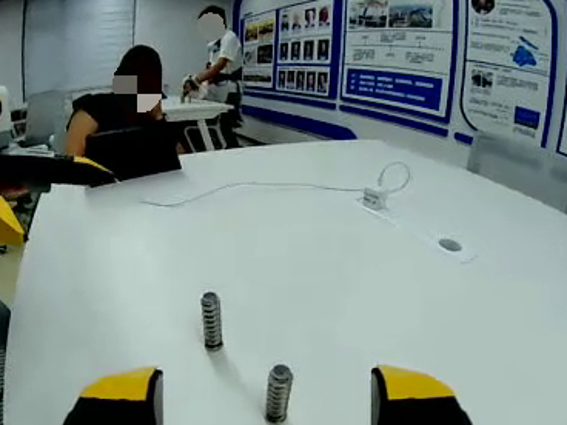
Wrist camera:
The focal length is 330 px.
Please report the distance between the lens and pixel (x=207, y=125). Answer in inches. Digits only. 96.4
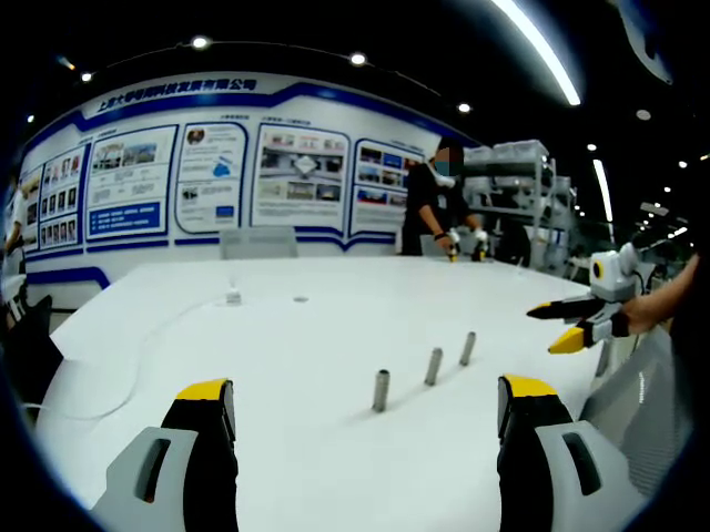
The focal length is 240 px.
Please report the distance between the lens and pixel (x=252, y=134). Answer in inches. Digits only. 69.4
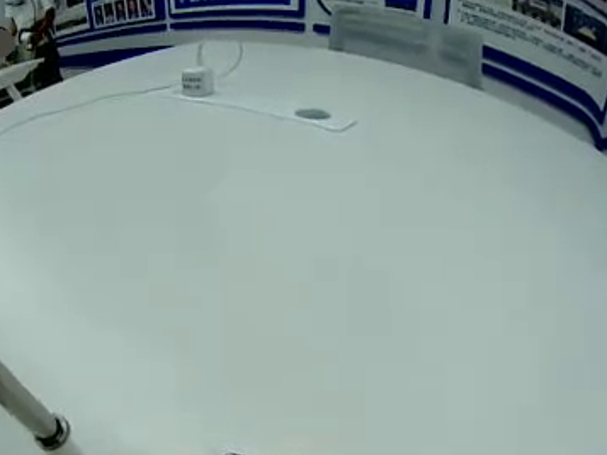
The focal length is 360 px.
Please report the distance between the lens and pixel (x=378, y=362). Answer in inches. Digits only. 5.9
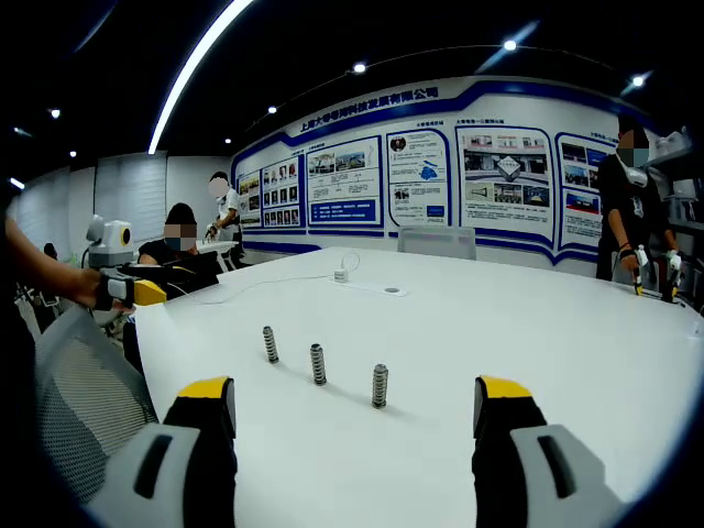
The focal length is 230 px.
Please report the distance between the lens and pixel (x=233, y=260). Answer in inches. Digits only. 95.8
